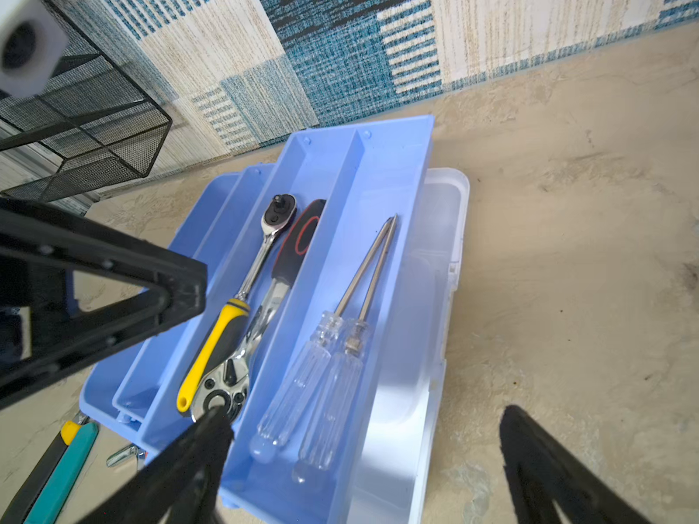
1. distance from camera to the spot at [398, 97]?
46.2cm
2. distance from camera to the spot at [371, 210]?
20.8cm
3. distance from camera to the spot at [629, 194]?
24.6cm
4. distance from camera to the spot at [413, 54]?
41.2cm
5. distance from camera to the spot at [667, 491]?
16.2cm
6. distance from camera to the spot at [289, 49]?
43.3cm
